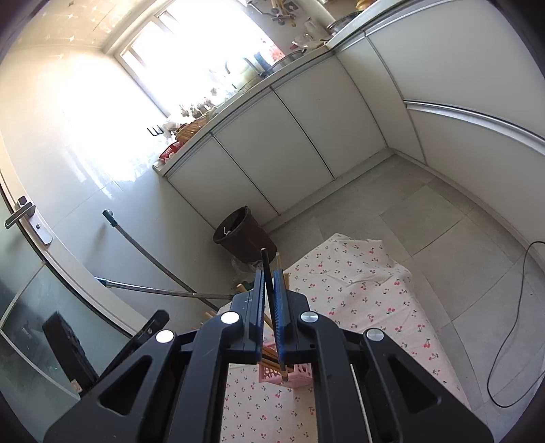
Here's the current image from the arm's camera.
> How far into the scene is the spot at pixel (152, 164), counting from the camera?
1.112m.
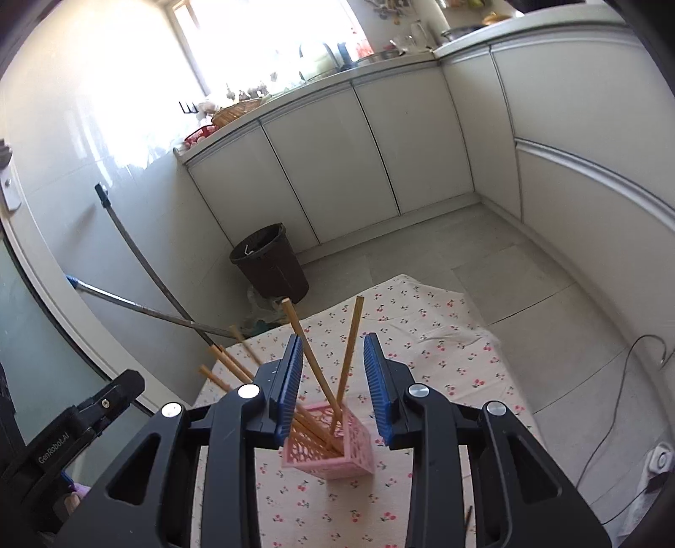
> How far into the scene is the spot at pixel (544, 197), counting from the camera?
0.575m.
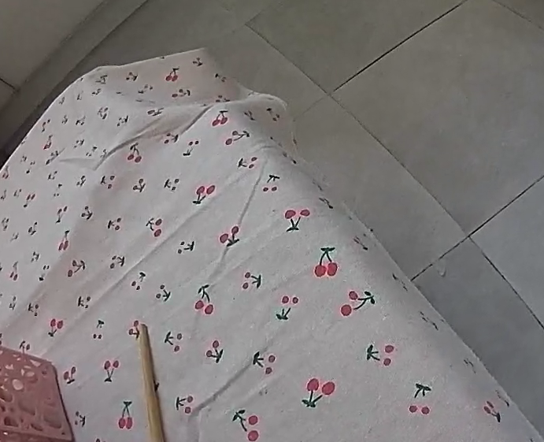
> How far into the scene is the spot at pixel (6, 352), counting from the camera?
0.289m.
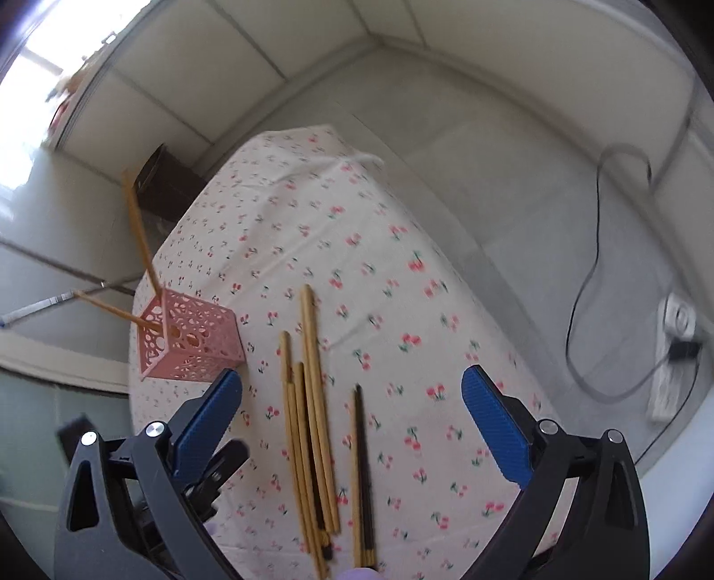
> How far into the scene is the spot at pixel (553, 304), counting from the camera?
0.374m.
